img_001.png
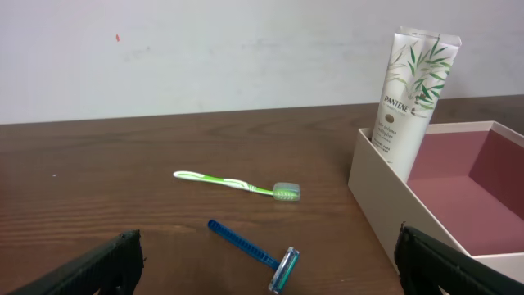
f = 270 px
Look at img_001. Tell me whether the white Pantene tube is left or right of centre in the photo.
right

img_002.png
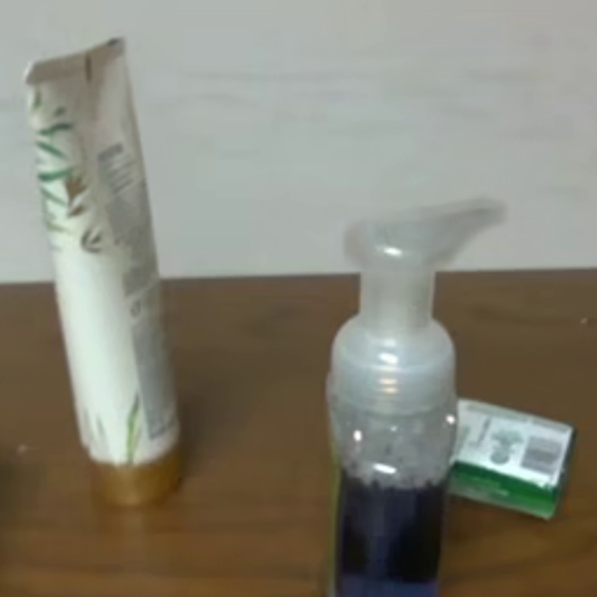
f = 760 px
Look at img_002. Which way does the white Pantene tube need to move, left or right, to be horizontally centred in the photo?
right

